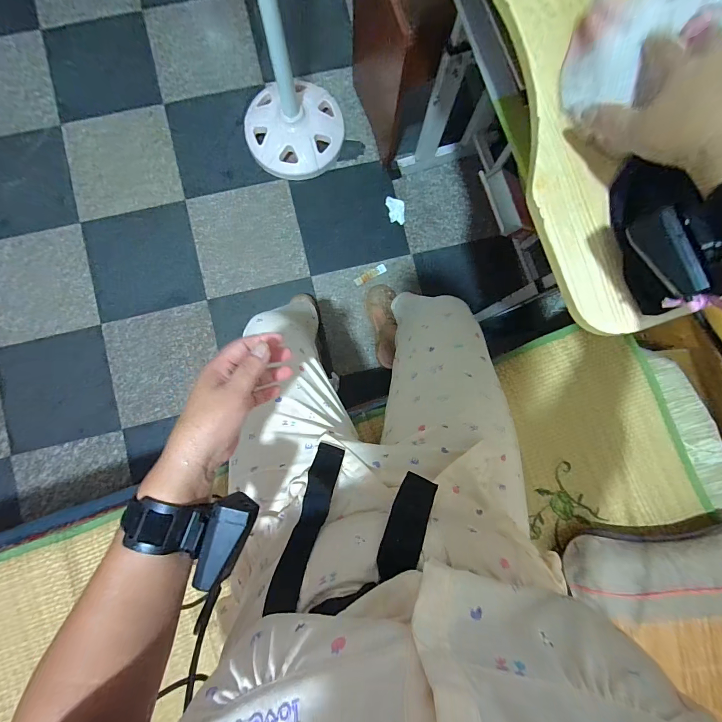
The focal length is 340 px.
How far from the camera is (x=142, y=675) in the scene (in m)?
0.259

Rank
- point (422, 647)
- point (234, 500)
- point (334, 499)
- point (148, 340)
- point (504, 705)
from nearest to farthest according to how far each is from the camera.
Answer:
point (504, 705) → point (422, 647) → point (234, 500) → point (334, 499) → point (148, 340)

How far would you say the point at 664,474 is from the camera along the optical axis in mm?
517

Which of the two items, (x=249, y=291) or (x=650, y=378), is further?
(x=249, y=291)

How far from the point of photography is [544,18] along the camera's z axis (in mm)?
374

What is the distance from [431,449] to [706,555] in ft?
1.389

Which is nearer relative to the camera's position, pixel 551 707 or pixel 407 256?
pixel 551 707

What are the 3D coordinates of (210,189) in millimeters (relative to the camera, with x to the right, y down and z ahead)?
(-443, -507, 1018)

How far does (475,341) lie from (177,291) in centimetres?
93.6

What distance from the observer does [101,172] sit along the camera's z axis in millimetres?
1023

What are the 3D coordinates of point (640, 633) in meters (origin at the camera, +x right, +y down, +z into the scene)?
(0.369, 0.359, 0.455)

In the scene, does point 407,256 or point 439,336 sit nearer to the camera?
point 439,336

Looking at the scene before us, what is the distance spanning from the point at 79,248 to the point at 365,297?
2.755 feet

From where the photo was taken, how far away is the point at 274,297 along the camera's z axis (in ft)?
3.222

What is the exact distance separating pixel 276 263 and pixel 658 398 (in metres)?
0.916

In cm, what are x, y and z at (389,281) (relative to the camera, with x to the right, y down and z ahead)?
(8.4, -23.4, 101.3)

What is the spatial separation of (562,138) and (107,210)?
1179 mm

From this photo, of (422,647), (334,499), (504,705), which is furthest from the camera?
(334,499)

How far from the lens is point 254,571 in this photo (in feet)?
1.205

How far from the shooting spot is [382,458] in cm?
41.4

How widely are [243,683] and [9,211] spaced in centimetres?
145.9

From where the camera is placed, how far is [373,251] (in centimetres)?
102.0

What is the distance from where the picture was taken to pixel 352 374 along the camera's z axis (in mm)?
991
